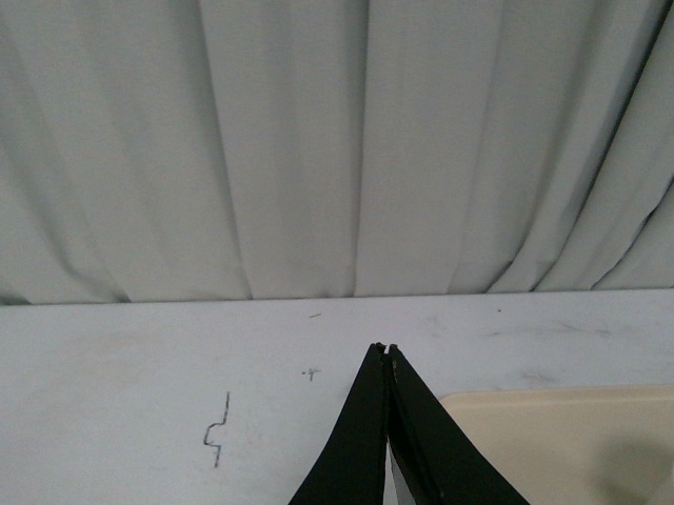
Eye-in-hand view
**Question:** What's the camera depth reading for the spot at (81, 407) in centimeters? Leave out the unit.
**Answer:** 38.1

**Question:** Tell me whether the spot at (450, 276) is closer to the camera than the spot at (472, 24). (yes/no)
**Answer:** no

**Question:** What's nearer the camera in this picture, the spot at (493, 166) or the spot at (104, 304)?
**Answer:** spot at (493, 166)

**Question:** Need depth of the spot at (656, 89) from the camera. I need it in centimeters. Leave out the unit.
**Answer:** 34.3

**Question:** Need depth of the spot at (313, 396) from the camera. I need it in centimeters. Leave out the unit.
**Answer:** 38.9

